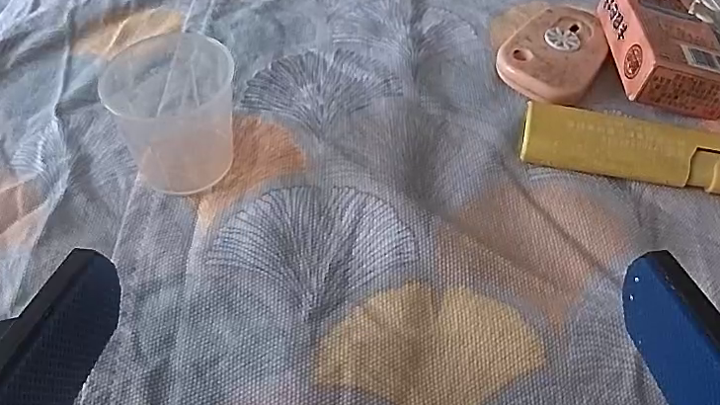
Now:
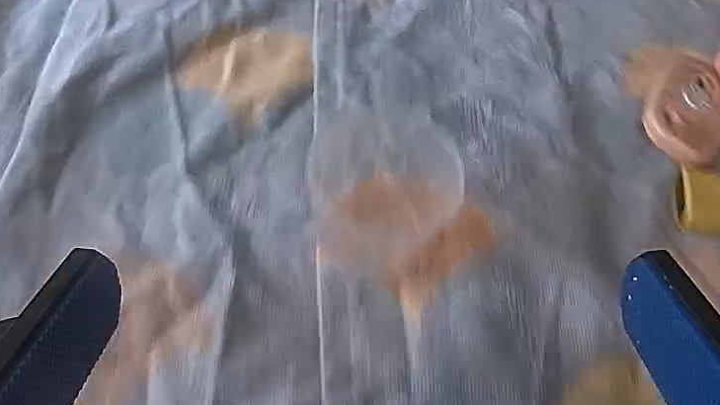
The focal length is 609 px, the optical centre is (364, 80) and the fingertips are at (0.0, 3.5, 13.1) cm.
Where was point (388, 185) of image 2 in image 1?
[218, 119]
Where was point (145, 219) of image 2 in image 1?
[18, 147]
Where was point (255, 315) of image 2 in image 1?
[76, 217]
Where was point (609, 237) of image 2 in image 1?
[431, 167]
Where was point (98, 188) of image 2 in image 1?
out of view
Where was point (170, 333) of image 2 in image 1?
[8, 229]
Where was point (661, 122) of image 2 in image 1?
[511, 62]
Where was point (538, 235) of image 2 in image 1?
[348, 161]
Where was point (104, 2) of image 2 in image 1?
out of view
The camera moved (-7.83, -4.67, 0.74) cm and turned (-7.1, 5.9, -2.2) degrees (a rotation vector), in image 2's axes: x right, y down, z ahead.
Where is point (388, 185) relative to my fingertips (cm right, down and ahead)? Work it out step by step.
Match in image 1: (218, 119)
Lens distortion: small
Without the rotation = (218, 119) rotated by (7.1, -5.9, 2.2) degrees = (150, 36)
Disparity in x = 150 - 388 = -238 px
Pixels from centre = 150 - 364 = -214 px
Depth = (focal length * move right - pixels from centre * move ahead) / disparity = (609 * (-7.83) - (-214) * 0.74) / (-238) = (-4768.47 - (-158.36)) / (-238) = -4610.11 / (-238) = 19.4 cm
Right of the camera = (x - centre x) * depth / focal length = (388 - 364) * 19.4 / 609 = 0.8 cm
Down from the camera = (y - centre y) * depth / focal length = (185 - 80) * 19.4 / 609 = 3.3 cm
Offset = (right, down, depth) - fingertips = (0.8, 3.3, 19.4) - (0.0, 3.5, 13.1) = (0.8, -0.2, 6.3) cm
Between the fingers? no
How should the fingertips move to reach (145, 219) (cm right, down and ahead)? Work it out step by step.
Match in image 1: (18, 147)
Lens distortion: too large to triangulate
Depth by eye ~ 17.3 cm
Right of the camera ~ -6.7 cm
Down from the camera ~ 4.2 cm
Offset = (right, down, depth) - fingertips = (-6.7, 4.2, 17.3) - (0.0, 3.5, 13.1) = (-6.7, 0.7, 4.2) cm
Between the fingers? no
